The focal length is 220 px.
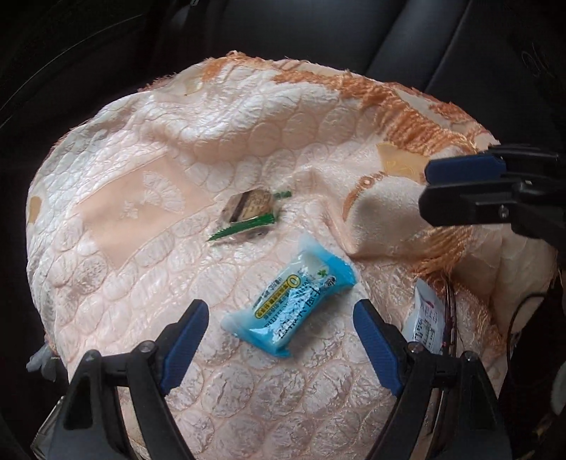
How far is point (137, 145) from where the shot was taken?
0.24m

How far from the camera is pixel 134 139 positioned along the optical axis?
9.45 inches

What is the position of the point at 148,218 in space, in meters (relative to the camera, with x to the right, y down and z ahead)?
(-0.136, -0.026, 0.195)

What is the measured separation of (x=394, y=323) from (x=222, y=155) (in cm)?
23.4

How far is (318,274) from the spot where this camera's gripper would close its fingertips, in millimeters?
29

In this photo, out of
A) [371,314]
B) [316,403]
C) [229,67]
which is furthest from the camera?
[229,67]

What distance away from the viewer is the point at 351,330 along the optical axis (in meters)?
0.14

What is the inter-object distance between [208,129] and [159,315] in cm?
18.6

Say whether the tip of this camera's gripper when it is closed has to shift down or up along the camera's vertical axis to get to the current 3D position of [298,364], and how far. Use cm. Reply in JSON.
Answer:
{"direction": "down", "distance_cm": 4.6}

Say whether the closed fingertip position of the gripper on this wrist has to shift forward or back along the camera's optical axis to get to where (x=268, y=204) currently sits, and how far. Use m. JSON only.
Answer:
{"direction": "forward", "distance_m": 0.046}

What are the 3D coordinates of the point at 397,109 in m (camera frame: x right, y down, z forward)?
(0.101, -0.116, 0.142)

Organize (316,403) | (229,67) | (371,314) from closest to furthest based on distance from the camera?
(371,314) → (316,403) → (229,67)

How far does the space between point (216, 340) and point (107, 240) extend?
0.15 meters

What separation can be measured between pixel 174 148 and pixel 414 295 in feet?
1.02

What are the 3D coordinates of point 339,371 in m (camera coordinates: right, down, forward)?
(0.040, 0.088, 0.127)

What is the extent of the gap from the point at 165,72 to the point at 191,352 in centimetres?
52.9

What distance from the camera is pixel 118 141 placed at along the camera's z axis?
0.767ft

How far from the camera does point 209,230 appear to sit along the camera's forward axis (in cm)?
20.6

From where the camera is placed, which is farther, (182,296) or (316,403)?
(182,296)

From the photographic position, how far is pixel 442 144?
12.6cm

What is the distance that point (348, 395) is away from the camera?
11.9cm

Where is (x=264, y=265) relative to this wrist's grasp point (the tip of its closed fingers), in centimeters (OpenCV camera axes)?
(-1.1, -1.8, 3.0)

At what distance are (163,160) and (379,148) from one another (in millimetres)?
248

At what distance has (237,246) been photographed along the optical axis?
179 millimetres

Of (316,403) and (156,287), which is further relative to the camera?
(156,287)

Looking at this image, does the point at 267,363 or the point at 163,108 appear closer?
the point at 267,363

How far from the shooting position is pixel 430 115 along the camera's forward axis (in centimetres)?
13.0
